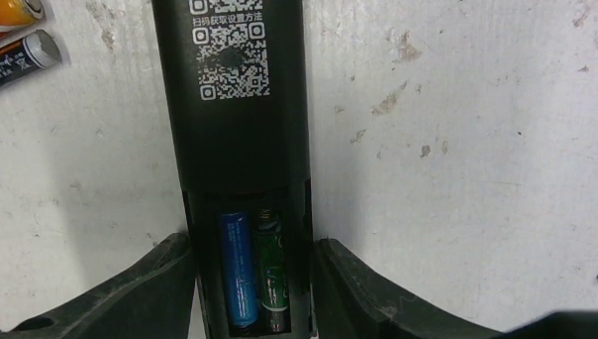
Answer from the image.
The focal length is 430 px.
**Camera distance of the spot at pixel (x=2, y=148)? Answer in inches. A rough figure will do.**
5in

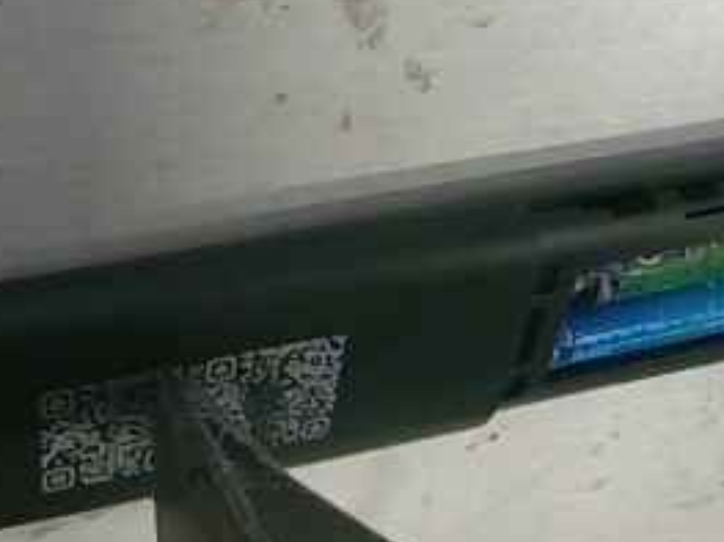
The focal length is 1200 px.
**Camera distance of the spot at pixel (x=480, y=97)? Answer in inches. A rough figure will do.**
6in

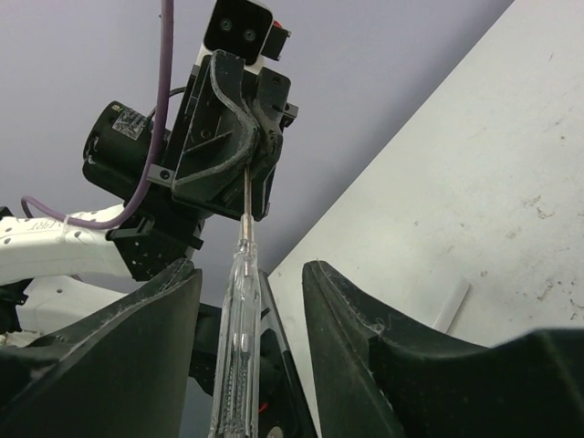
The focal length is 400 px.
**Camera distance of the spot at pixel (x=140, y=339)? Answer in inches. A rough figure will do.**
3in

